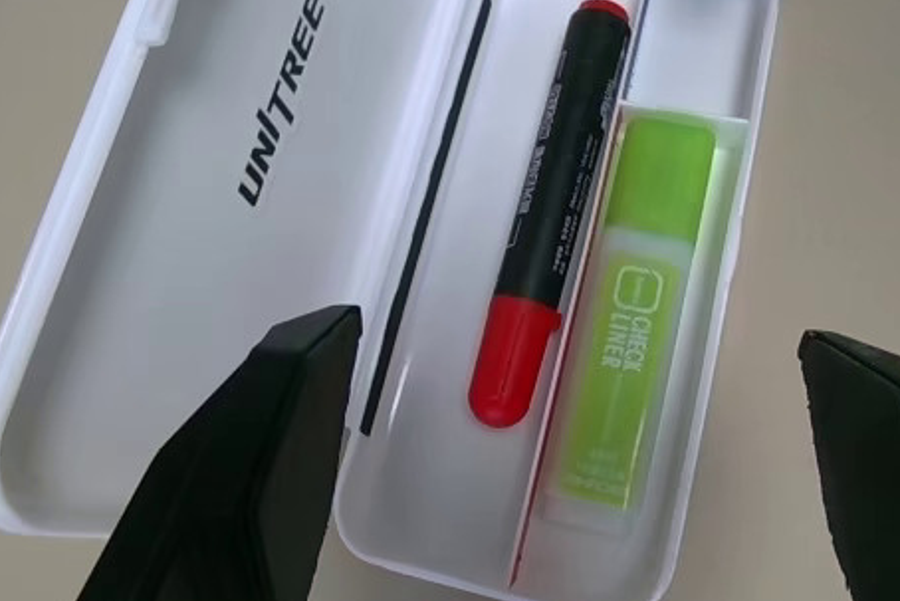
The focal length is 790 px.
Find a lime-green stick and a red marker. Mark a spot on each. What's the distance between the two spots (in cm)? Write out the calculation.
Lime-green stick: at (627, 336), depth ≈ 19.6 cm
Red marker: at (540, 246), depth ≈ 20.2 cm
Offset across the image ≈ 3.1 cm
Depth offset = 20.2 - 19.6 = 0.6 cm
Distance = sqrt(offset across the image^2 + depth offset^2) = sqrt(3.1^2 + 0.6^2) = 3.2 cm
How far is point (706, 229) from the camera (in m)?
0.213
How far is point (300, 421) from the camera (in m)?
0.094
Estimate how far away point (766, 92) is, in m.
0.230
